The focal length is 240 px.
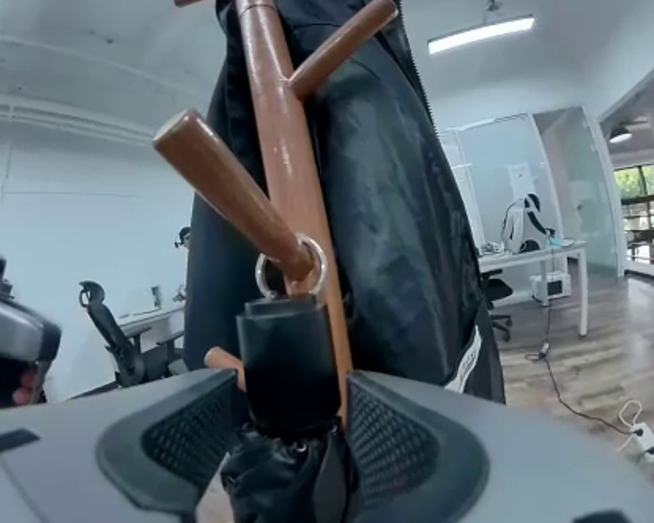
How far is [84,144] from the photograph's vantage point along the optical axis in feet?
5.314

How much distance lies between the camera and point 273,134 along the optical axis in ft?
0.422

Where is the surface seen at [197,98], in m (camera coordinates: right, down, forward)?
(-1.656, -2.196, 2.500)

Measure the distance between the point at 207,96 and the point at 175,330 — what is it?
312.9 cm

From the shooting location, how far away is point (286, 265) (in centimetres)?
10.8

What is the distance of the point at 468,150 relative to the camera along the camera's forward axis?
3.031 meters

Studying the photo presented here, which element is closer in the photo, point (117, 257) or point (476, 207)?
point (117, 257)

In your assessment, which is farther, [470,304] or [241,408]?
[470,304]

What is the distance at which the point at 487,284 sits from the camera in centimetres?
204.3

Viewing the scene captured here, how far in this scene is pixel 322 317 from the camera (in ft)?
0.306

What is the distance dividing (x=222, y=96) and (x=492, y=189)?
3.764 meters

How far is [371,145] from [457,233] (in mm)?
85

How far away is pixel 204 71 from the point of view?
2341 mm

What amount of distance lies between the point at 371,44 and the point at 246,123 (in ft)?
0.423

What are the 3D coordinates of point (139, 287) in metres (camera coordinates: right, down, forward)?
(-2.039, 0.294, 2.122)

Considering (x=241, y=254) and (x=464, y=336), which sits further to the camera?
(x=241, y=254)

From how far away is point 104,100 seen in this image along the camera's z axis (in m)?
1.636

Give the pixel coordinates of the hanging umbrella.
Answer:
(295, 492)
